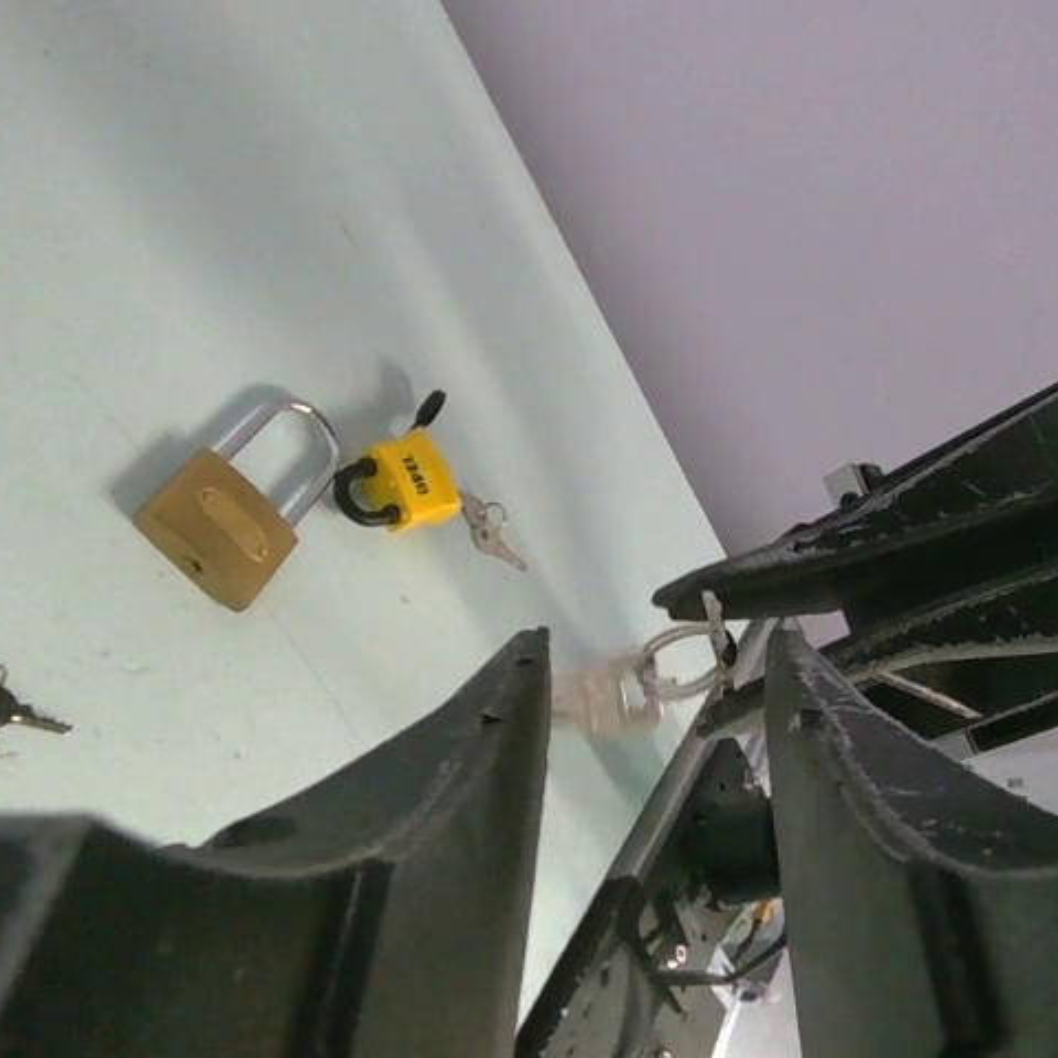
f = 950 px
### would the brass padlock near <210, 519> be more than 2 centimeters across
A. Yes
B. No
A

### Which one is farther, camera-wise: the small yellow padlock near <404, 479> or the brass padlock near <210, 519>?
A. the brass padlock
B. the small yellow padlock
B

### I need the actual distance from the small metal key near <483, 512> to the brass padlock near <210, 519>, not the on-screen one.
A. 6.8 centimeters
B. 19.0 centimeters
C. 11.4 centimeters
B

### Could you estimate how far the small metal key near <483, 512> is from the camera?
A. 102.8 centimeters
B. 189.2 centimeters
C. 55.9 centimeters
C

